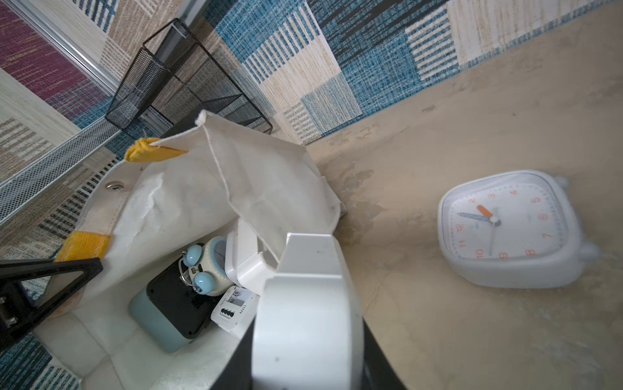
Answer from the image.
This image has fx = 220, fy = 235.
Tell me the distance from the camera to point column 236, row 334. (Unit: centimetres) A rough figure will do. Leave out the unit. 29
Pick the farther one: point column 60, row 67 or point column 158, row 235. point column 60, row 67
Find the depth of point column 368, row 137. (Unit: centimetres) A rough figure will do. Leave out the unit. 46
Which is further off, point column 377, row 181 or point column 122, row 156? point column 122, row 156
